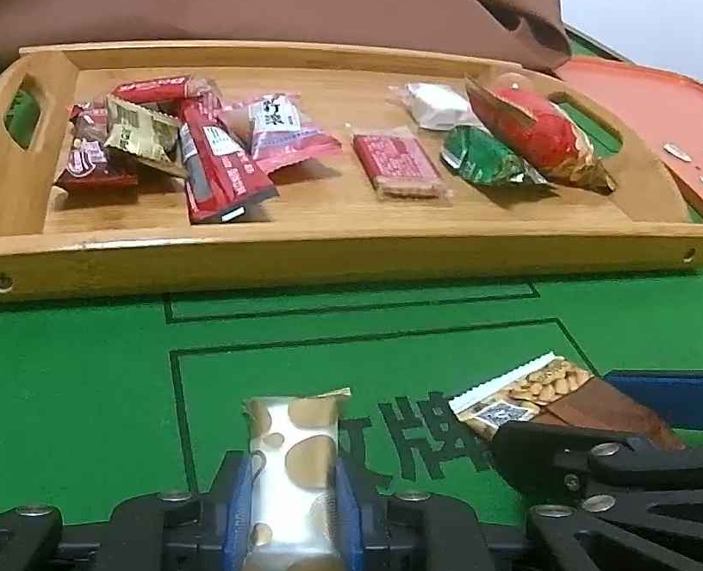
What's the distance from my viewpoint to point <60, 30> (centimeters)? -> 40.0 cm
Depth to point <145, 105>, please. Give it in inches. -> 12.7 in
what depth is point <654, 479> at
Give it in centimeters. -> 12.5 cm
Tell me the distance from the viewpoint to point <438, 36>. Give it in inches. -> 20.1 in
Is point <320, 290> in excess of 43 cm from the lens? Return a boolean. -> False
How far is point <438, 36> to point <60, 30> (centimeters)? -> 30.0 cm
